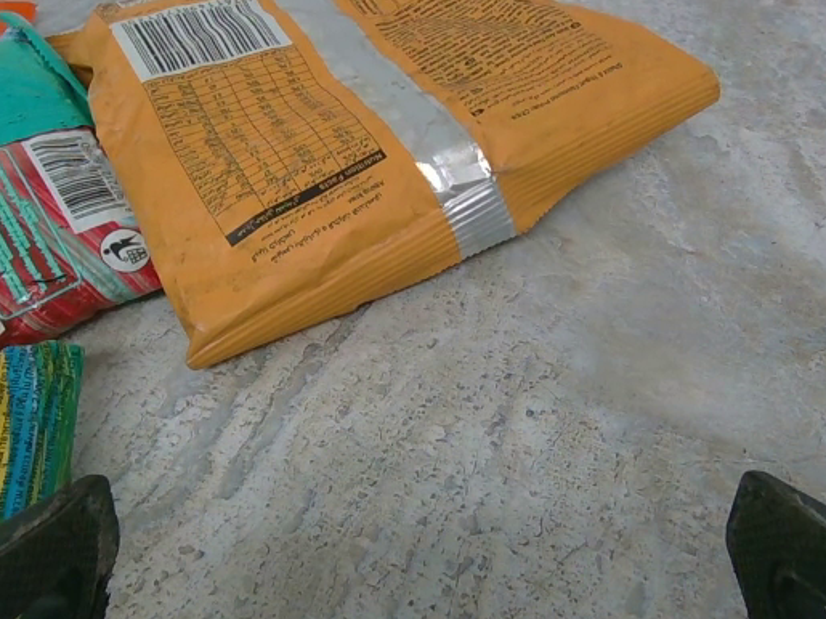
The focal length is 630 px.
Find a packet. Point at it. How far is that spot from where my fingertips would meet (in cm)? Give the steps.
Where the fingertips would meet: pixel (423, 509), depth ~ 9.5 cm
Packet: pixel (331, 125), depth ~ 16.4 cm
Ahead = object depth - fingertip depth = 16.4 - 9.5 = 6.9 cm
Right of the fingertips ~ -2.3 cm
Down from the fingertips ~ -7.5 cm
Straight-line distance = sqrt(ahead**2 + right**2 + down**2) = sqrt(6.9**2 + (-2.3)**2 + (-7.5)**2) = 10.4 cm
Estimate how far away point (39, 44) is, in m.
0.204
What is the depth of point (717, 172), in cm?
19.8
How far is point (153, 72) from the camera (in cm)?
17.0
